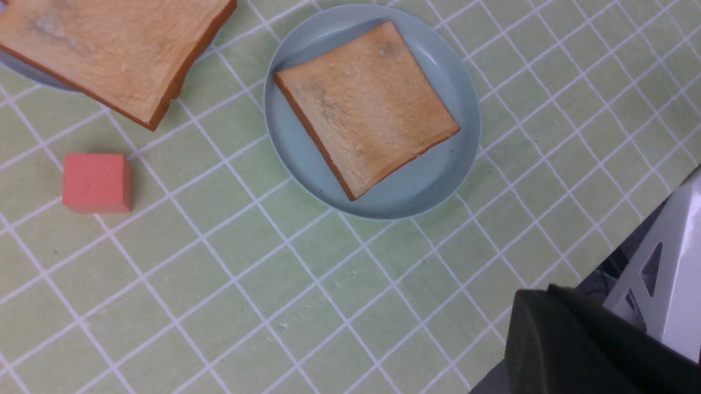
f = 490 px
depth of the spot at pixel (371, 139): 397 mm.
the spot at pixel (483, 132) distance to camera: 447 mm.
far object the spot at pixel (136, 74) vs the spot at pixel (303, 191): The spot at pixel (303, 191).
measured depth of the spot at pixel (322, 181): 395 mm.
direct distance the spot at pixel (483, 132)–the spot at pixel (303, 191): 175 mm.
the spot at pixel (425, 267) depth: 406 mm.
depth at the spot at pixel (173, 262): 355 mm.
